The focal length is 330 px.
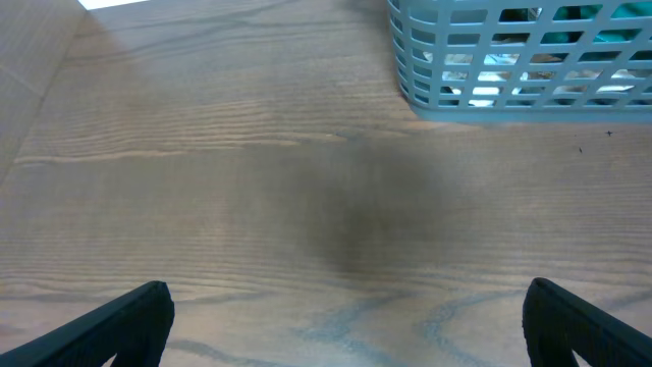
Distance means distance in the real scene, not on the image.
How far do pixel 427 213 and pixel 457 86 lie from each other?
0.134 m

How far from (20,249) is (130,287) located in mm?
184

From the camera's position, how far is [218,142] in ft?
1.476

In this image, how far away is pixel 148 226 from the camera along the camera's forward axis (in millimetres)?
412

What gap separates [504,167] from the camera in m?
0.367

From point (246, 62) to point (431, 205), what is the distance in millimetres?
349

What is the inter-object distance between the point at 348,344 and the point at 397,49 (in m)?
0.290

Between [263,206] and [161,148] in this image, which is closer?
[263,206]

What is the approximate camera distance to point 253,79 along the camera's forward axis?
489mm

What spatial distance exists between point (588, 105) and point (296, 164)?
0.324 meters

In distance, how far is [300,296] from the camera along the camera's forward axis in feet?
1.133

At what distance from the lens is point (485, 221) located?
34.5 cm

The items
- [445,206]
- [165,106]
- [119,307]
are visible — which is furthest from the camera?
[165,106]

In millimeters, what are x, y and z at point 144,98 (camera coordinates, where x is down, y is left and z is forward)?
(-133, 287, 512)

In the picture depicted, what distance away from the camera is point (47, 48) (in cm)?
57.2

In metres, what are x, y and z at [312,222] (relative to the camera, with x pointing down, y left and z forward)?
(0.044, 0.019, 0.378)

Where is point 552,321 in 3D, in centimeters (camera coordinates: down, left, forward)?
(2.9, -4.7, 6.9)

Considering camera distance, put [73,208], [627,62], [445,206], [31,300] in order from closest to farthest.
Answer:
[627,62]
[445,206]
[31,300]
[73,208]

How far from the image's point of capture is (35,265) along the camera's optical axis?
1.364 ft

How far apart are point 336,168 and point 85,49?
0.541 metres

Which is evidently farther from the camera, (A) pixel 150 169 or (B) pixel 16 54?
(B) pixel 16 54

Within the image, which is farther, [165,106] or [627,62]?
[165,106]

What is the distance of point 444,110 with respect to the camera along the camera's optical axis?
380 mm
